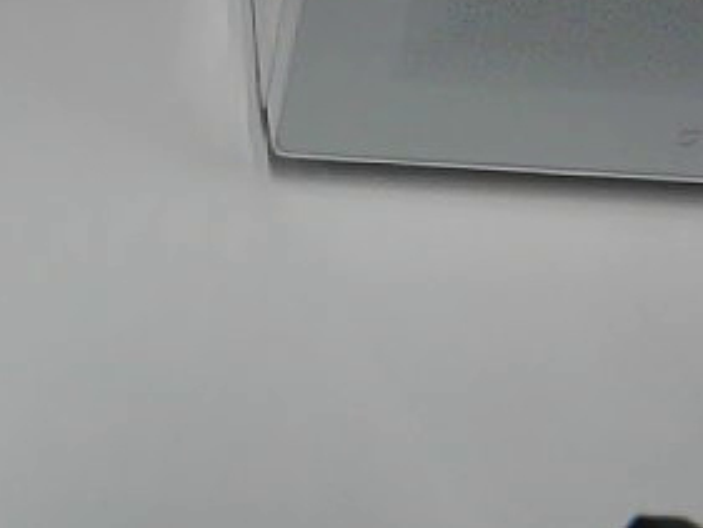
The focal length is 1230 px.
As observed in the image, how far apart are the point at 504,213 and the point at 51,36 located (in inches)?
8.73

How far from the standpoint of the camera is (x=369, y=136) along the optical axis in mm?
509

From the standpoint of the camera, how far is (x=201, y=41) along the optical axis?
22.82 inches

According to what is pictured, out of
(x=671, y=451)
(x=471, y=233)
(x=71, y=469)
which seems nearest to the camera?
(x=71, y=469)

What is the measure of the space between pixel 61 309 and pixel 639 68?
243mm

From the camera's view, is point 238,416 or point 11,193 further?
point 11,193

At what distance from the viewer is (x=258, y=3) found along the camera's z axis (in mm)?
568

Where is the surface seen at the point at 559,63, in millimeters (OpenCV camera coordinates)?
(79, -77, 497)

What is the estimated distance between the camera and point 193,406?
1.417 ft

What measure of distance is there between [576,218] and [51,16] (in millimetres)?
257

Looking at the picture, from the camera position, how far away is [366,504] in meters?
0.417

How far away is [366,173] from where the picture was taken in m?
0.533

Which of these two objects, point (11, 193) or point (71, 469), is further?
point (11, 193)

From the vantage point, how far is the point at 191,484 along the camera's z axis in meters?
0.409

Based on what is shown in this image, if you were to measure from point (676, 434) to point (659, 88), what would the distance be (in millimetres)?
140

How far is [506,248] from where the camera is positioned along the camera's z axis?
1.690ft

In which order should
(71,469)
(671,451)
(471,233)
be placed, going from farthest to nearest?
(471,233) → (671,451) → (71,469)

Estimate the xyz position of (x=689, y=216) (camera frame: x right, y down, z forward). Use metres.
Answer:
(0.141, -0.020, 0.549)

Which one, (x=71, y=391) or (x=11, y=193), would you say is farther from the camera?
(x=11, y=193)

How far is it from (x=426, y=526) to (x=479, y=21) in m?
0.190

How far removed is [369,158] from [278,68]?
0.180 feet

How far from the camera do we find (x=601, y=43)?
493 mm

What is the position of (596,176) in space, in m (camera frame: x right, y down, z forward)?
(0.102, -0.037, 0.545)
